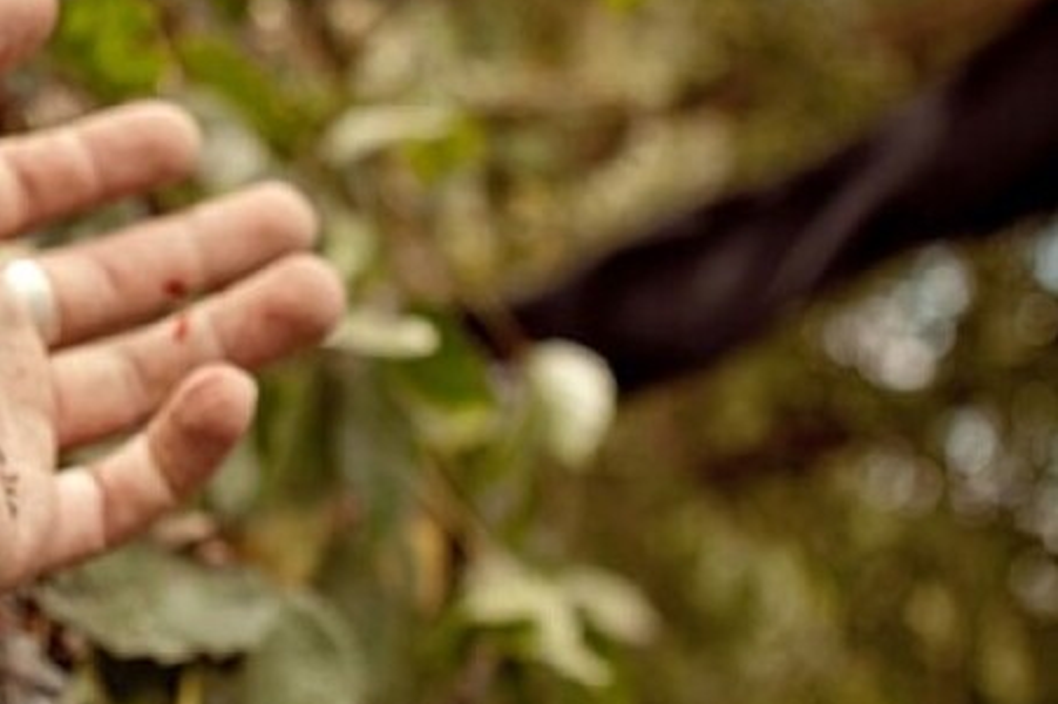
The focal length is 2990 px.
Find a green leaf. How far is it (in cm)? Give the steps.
Position in the image: (163, 606)
Opposite edges: (38, 594), (277, 616)
Size in the image = √((277 - 38)² + (616 - 594)²) = 240 px
Real size ≈ 5.8 cm
Distance = focal length · real size / size in the image = 2990 · 5.8 / 240 = 72.3 cm
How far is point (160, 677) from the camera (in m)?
0.724
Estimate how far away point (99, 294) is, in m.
0.703
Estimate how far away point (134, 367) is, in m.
0.695
